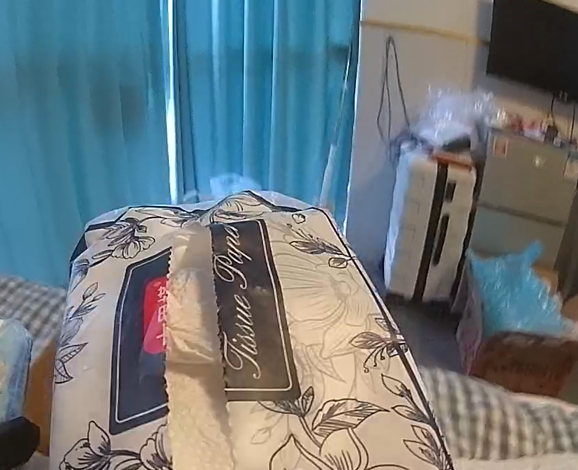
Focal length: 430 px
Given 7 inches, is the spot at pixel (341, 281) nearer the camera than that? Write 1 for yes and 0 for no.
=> 1
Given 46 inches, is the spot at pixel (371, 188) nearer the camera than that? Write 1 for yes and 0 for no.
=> 0
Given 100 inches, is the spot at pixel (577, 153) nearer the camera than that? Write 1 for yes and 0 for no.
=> 1
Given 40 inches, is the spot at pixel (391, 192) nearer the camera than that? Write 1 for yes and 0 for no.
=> 0
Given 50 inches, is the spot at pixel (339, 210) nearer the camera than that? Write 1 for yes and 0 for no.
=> 0
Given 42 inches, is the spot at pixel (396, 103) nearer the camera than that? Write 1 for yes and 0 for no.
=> 0
